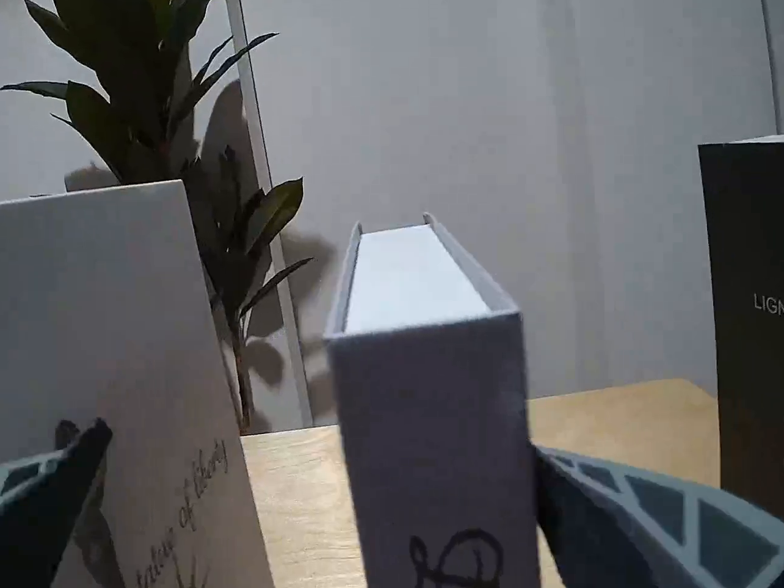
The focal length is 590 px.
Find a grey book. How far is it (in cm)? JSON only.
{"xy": [425, 331], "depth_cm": 8.8}
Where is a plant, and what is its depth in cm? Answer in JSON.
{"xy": [235, 226], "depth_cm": 141.1}
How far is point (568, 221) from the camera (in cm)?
158.4
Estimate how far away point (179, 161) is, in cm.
142.9
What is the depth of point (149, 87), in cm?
118.0
